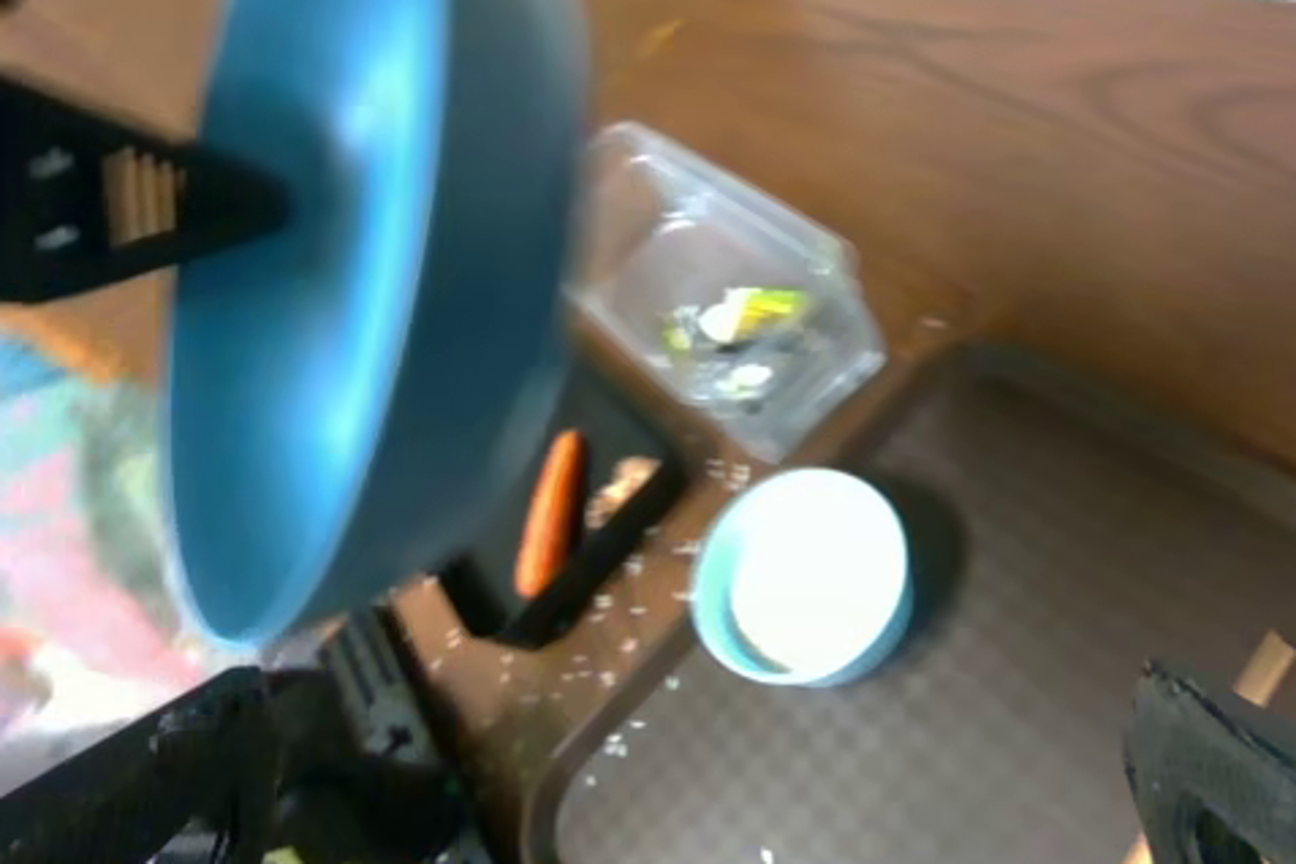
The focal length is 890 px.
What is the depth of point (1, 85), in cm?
23.9
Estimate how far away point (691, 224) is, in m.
0.761
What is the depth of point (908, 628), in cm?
46.7
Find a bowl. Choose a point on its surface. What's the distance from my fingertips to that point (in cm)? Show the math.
Where the fingertips would meet: at (707, 740), depth: about 9.5 cm
Bowl: at (805, 555), depth: about 50.3 cm
Forward = object depth - fingertip depth = 50.3 - 9.5 = 40.8 cm
Right of the fingertips: about 5.5 cm
Down from the fingertips: about 4.5 cm
Total distance = sqrt(forward^2 + right^2 + down^2) = sqrt(40.8^2 + 5.5^2 + 4.5^2) = 41.4 cm
